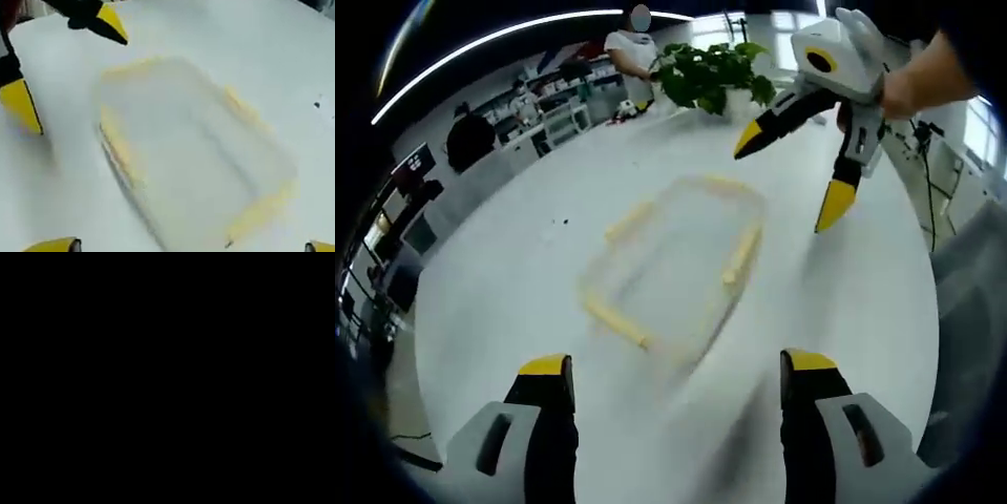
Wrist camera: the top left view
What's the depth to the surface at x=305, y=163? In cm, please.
Close to 25.9 centimeters.
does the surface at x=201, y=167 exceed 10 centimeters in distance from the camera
yep
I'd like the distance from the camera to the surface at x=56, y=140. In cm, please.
Somewhere near 25.9 centimeters.
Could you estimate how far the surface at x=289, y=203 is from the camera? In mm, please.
I'd say 222 millimeters.
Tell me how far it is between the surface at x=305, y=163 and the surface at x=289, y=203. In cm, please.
Approximately 6.4 centimeters.
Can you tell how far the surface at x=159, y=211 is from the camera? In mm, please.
Approximately 214 millimeters.
